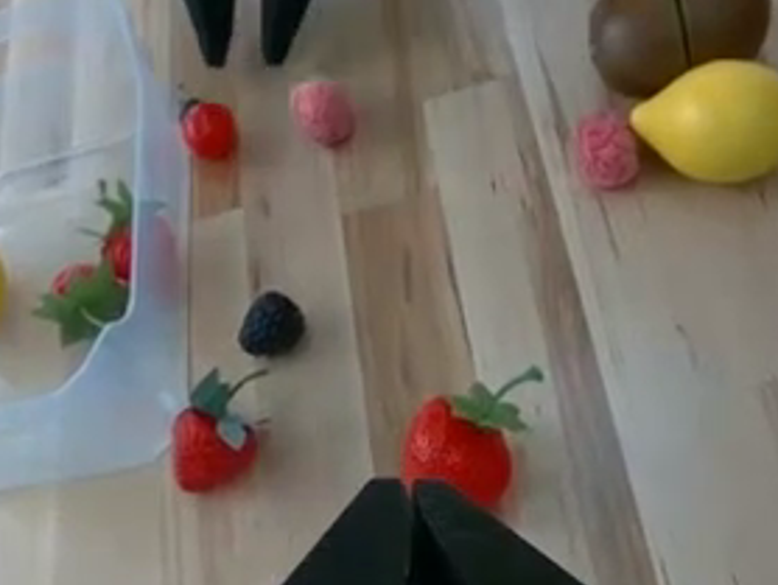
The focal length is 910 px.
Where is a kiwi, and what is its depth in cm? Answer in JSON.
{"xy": [678, 20], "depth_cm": 32.8}
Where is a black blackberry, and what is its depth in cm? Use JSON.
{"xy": [272, 323], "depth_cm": 34.9}
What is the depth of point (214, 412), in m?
0.342
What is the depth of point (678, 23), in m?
0.329
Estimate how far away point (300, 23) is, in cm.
41.1
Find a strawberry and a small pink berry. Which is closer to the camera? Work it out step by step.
Strawberry: pixel (454, 449), depth ≈ 29.4 cm
Small pink berry: pixel (603, 132), depth ≈ 34.2 cm
Comparison: 29.4 < 34.2
Closer to the camera: strawberry
